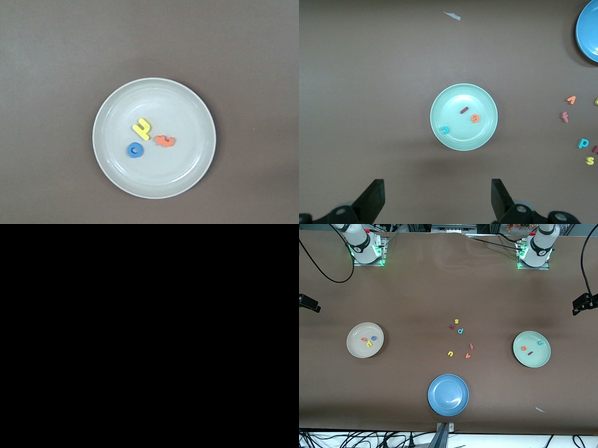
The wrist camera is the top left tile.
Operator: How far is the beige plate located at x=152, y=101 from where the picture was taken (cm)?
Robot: 54.8
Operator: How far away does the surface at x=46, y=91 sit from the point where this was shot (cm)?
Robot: 57.1
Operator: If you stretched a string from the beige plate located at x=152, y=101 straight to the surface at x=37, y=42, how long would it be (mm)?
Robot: 209
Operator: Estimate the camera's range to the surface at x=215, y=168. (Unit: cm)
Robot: 55.4
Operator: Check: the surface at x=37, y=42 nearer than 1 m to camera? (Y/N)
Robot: Y
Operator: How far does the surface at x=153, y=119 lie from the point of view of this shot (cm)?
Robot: 55.1
